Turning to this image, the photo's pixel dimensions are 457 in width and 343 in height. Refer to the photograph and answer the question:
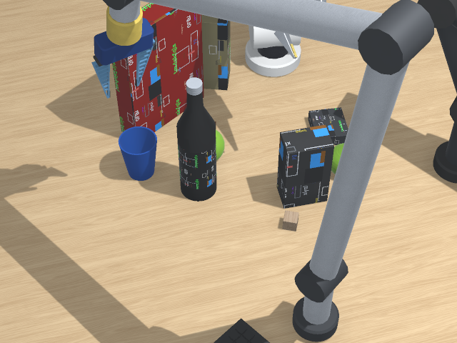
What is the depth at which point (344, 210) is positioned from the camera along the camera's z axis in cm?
132.6

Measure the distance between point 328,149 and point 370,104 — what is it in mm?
573

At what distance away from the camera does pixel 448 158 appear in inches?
72.95

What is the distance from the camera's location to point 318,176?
1765 millimetres

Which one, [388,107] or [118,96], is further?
[118,96]

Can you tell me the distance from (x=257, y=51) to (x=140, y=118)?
363mm

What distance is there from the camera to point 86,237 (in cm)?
177.5

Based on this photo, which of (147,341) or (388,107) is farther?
(147,341)

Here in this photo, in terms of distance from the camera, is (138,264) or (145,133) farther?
(145,133)

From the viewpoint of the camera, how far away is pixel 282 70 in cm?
206.0

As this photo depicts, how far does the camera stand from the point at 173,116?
198.3 cm

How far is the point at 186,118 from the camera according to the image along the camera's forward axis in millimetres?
1681

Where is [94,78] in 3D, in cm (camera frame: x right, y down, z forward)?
(-31.4, -21.7, 207.4)

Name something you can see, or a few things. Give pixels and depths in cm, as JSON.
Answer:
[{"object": "cup", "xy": [136, 145], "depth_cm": 187.1}]

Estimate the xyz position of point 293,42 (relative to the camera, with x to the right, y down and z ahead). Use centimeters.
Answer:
(14.9, -29.5, 202.3)

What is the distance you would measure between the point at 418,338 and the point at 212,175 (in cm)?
51.2

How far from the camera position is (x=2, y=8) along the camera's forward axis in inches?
88.33

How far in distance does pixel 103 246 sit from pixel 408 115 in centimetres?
74.6
